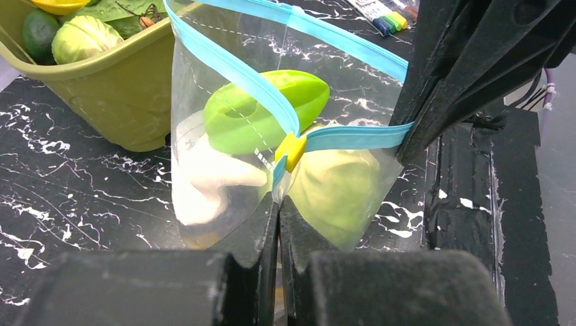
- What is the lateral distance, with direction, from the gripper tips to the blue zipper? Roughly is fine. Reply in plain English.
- I'd say 2cm left.
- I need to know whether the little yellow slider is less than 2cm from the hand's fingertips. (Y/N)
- N
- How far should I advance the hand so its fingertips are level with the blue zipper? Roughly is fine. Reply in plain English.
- Close to 5cm.
